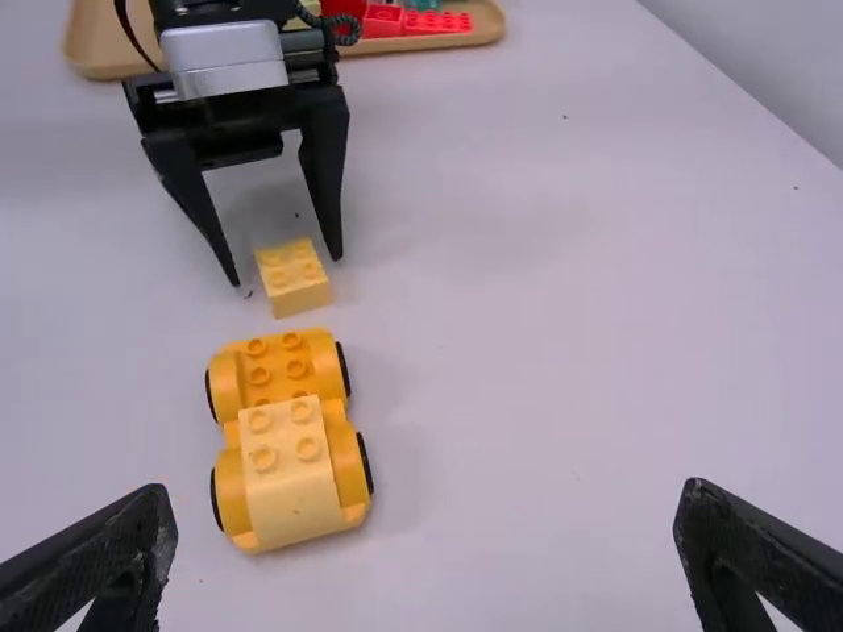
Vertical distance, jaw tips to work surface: 12.8 cm.
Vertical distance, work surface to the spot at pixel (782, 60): 2.2 cm.
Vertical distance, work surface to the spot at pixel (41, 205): 0.0 cm.
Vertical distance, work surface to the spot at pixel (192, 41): 13.0 cm.
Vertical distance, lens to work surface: 22.5 cm.
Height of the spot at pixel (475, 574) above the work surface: 0.0 cm.
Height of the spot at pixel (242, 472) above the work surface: 3.3 cm.
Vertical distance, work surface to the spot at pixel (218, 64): 12.2 cm.
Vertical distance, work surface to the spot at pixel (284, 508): 3.2 cm.
